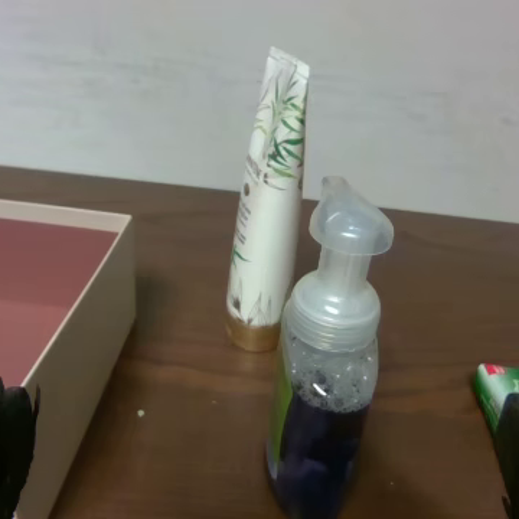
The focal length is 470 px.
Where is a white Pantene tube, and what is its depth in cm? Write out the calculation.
Pixel: (273, 179)
Opposite edges: (240, 196), (299, 204)
Size in the image = sqrt((299 - 240)**2 + (204 - 196)**2) = 60 px
Physical size ~ 3.9 cm
Distance = focal length * physical size / size in the image = 470 * 3.9 / 60 = 30.6 cm
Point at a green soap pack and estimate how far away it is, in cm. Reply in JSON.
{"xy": [500, 381], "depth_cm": 32.0}
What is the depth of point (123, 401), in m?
0.309
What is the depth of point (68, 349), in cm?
23.4
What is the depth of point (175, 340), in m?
0.365
